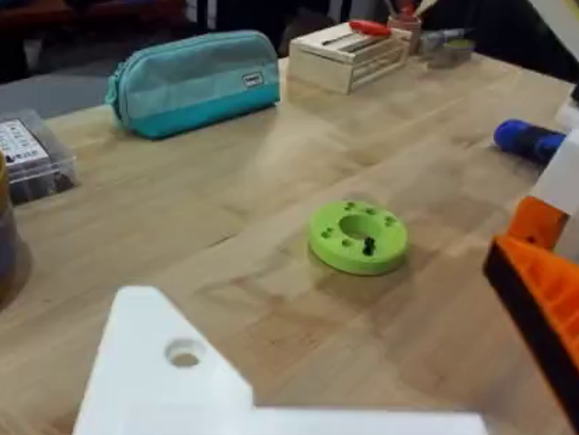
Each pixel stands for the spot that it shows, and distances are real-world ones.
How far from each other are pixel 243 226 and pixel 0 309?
214 mm

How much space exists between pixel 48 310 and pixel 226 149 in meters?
0.293

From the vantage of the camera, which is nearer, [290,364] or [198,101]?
[290,364]

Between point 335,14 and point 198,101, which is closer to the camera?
point 198,101

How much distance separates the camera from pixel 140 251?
17.00 inches

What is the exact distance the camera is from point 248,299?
0.400m

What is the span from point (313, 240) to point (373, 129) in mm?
279

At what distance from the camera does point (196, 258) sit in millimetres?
432

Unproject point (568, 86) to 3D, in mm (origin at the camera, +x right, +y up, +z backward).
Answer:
(459, 216, -890)

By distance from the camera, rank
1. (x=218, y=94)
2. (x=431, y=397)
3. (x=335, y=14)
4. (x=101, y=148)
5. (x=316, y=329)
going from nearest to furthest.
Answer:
(x=431, y=397), (x=316, y=329), (x=101, y=148), (x=218, y=94), (x=335, y=14)

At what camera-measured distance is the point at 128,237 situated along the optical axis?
0.444 metres

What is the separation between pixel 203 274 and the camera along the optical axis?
0.418 metres

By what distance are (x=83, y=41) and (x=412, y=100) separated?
118.3cm

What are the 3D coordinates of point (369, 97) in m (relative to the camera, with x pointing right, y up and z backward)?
(0.116, 0.176, -0.767)

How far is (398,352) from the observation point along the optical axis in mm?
374

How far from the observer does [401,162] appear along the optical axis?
24.14 inches

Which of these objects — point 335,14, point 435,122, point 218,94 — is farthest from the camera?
point 335,14

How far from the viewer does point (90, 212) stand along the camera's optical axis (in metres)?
0.468

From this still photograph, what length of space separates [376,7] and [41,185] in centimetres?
186.2

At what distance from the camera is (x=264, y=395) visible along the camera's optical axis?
0.330m

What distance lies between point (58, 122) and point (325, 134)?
333 millimetres

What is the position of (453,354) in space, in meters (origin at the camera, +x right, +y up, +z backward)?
(0.118, -0.099, -0.380)

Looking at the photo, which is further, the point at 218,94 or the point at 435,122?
the point at 435,122
